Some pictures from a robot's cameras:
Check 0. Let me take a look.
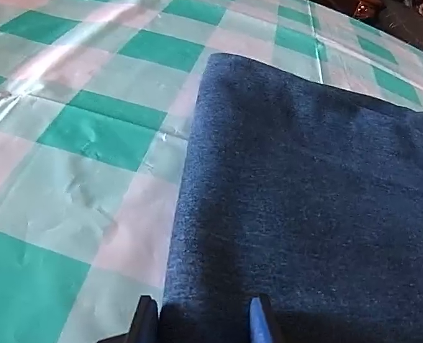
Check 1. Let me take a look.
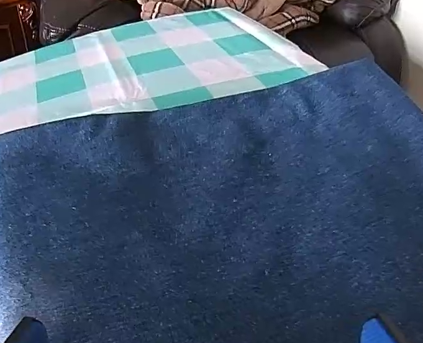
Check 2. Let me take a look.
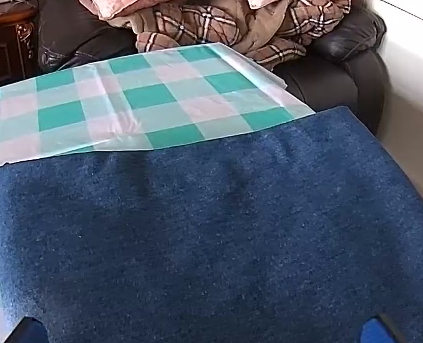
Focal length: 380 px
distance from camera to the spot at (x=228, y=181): 285 millimetres.
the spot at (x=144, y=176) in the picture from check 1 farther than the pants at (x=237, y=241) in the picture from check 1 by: 30 millimetres.
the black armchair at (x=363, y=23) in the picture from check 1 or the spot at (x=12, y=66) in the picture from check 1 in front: The spot at (x=12, y=66) in the picture from check 1.
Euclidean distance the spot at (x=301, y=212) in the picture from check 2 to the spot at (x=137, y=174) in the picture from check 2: 123 millimetres.
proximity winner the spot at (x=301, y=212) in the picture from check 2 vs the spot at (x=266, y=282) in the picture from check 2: The spot at (x=266, y=282) in the picture from check 2.
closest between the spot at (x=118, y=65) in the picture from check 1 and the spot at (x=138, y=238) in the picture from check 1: The spot at (x=138, y=238) in the picture from check 1.
